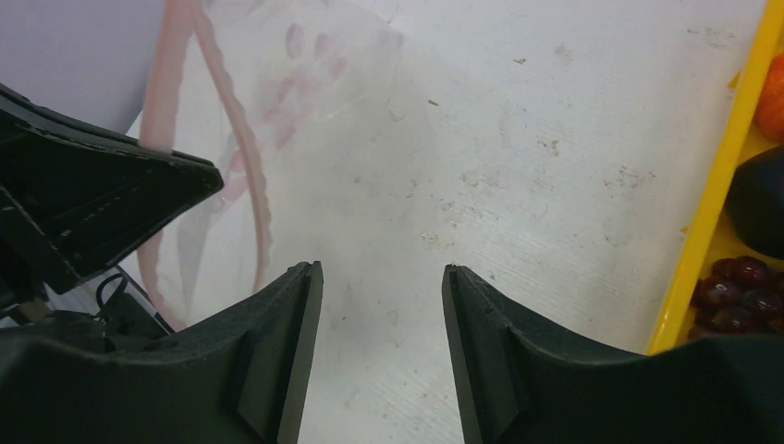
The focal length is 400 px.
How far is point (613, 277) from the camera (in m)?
0.31
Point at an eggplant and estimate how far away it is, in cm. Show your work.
Position in the image: (755, 196)
Opposite edges: (754, 156), (754, 250)
Apparent span = 250 - 156 = 94 px
Real span ≈ 6.1 cm
Depth = focal length * real span / apparent span = 400 * 6.1 / 94 = 26.0 cm
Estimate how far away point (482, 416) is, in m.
0.10
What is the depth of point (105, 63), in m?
0.52
